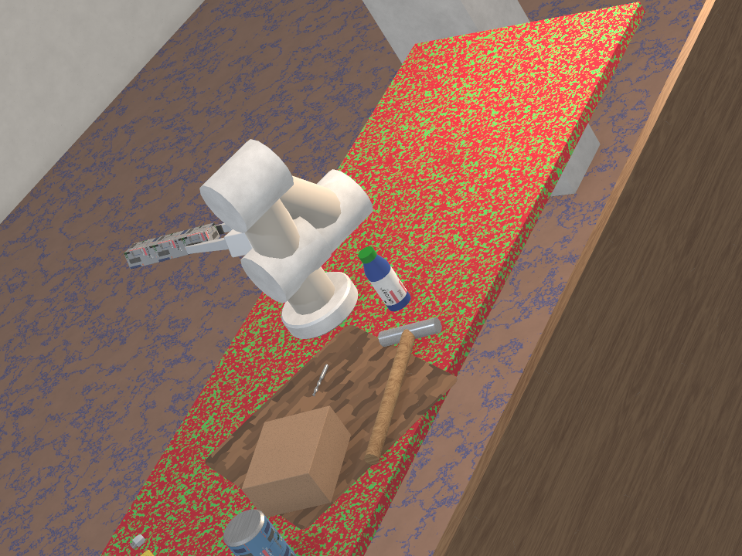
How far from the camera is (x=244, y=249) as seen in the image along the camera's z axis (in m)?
3.787

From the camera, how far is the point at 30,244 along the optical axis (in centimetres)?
646.6

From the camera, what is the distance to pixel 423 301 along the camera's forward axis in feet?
11.704

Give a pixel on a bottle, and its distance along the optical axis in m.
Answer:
(384, 279), 3.548 m

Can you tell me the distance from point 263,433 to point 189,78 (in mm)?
3549

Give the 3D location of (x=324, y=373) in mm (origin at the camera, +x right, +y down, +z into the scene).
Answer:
(-81, 165, 3548)

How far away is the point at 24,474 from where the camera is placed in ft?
17.904

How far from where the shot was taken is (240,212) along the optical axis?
344.0 cm

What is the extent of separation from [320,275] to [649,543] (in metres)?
0.790

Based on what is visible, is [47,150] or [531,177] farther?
[47,150]

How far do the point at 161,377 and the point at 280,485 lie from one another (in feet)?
7.350

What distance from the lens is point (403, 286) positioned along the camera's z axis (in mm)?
3586

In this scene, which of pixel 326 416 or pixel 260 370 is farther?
pixel 260 370

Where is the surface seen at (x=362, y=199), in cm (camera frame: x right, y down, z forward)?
(-1.5, -14.3, 373.9)

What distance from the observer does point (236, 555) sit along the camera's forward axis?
3157mm

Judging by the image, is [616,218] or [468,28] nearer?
[616,218]

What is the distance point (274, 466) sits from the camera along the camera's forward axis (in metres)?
3.297

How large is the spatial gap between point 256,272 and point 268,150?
9.80 inches
